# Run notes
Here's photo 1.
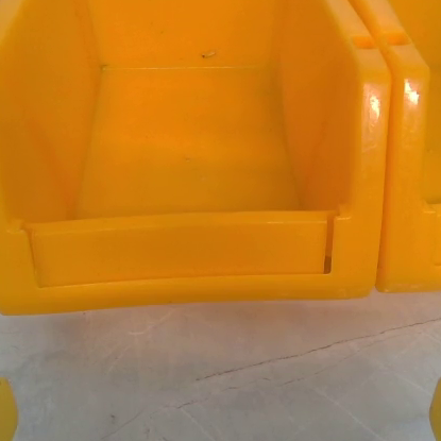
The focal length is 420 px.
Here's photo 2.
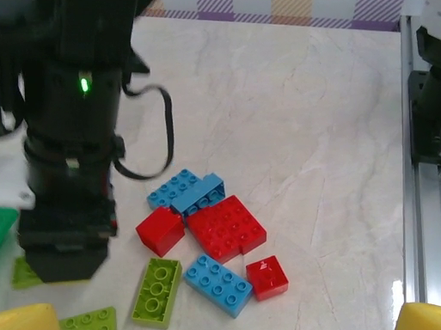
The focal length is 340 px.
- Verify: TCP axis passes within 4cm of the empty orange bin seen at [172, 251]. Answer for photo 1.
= Yes.
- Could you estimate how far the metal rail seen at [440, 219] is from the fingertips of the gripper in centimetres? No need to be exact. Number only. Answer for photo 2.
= 37
